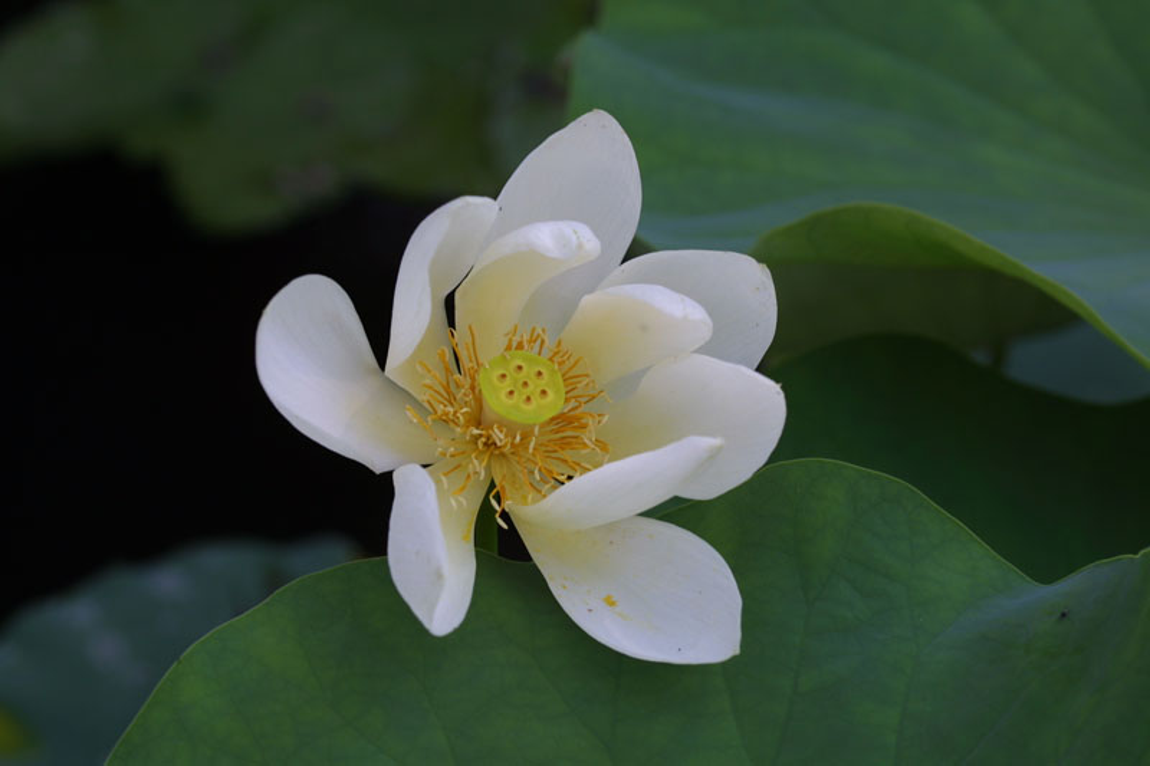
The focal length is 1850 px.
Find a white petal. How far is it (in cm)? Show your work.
Location: (582, 197)
Edge pixels: (548, 329), (597, 111)
Apparent span = √((597 − 548)² + (329 − 111)²) = 223 px
True span ≈ 7.4 cm
Distance from the camera = focal length × true span / apparent span = 1850 × 7.4 / 223 = 61.4 cm
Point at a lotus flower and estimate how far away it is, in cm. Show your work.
Location: (549, 395)
Edge pixels: (403, 262), (739, 598)
Apparent span = √((739 − 403)² + (598 − 262)²) = 475 px
True span ≈ 15.4 cm
Distance from the camera = focal length × true span / apparent span = 1850 × 15.4 / 475 = 60.0 cm
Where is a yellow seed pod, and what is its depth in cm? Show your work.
Location: (522, 387)
Edge pixels: (479, 371), (562, 401)
Apparent span = √((562 − 479)² + (401 − 371)²) = 88 px
True span ≈ 2.9 cm
Distance from the camera = focal length × true span / apparent span = 1850 × 2.9 / 88 = 61.0 cm
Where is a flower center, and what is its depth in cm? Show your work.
Location: (512, 417)
Edge pixels: (424, 391), (608, 447)
Apparent span = √((608 − 424)² + (447 − 391)²) = 192 px
True span ≈ 6.5 cm
Distance from the camera = focal length × true span / apparent span = 1850 × 6.5 / 192 = 62.6 cm
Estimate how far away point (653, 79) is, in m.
0.845
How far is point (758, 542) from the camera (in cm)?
59.6
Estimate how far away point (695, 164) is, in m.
0.801
